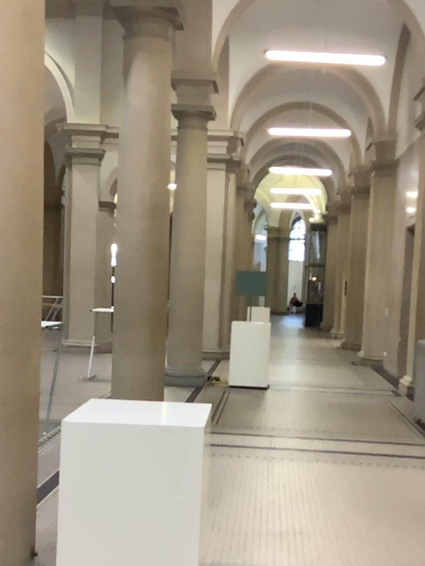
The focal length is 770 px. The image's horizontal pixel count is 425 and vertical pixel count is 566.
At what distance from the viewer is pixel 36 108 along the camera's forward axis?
11.4 ft

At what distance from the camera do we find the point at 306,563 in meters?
4.30

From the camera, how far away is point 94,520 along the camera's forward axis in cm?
322

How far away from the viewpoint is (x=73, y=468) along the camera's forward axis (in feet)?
10.7

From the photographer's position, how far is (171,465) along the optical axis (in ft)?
10.5

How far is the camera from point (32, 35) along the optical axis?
11.2ft
